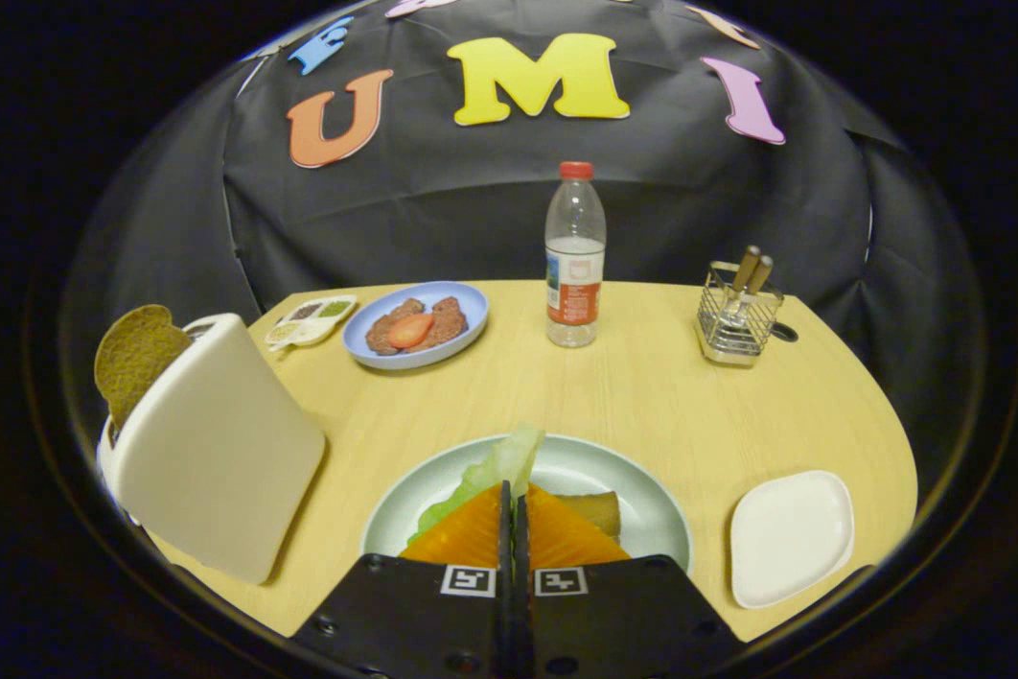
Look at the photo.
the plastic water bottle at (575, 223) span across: 6.0cm
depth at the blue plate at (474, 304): 44.9cm
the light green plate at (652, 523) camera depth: 16.3cm
